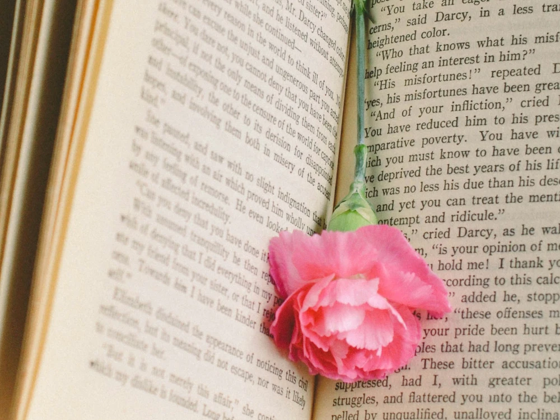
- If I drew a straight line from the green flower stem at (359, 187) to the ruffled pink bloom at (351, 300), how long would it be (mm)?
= 37
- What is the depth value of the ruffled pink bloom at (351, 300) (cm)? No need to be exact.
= 38
